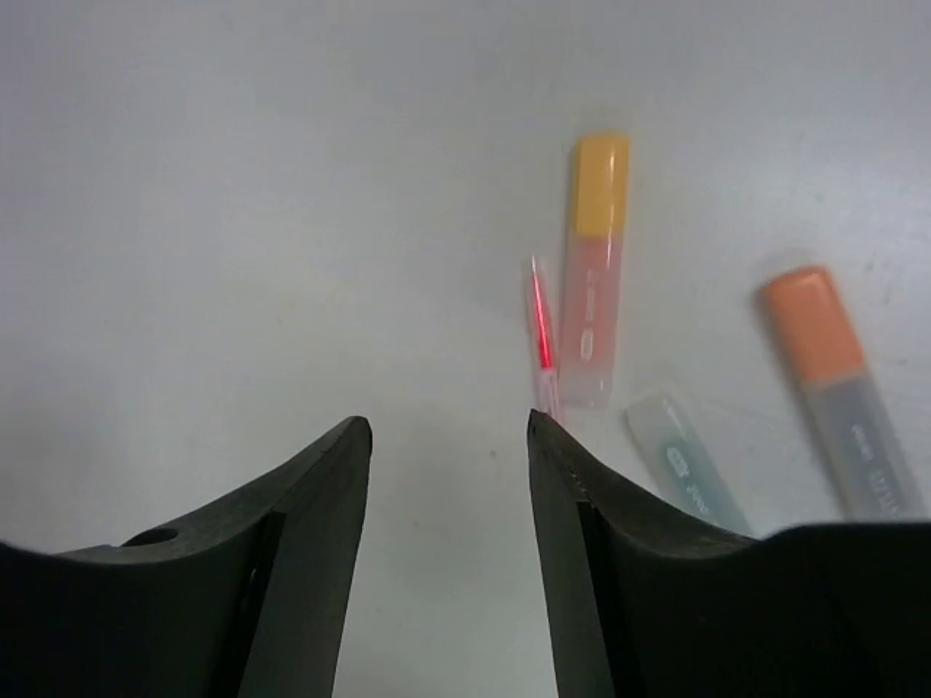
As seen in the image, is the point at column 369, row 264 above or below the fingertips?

Above.

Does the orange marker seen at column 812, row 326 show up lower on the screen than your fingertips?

No.

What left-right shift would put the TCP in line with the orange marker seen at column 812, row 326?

13.8 centimeters to the right.

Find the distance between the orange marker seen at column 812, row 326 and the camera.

21.9 centimeters.

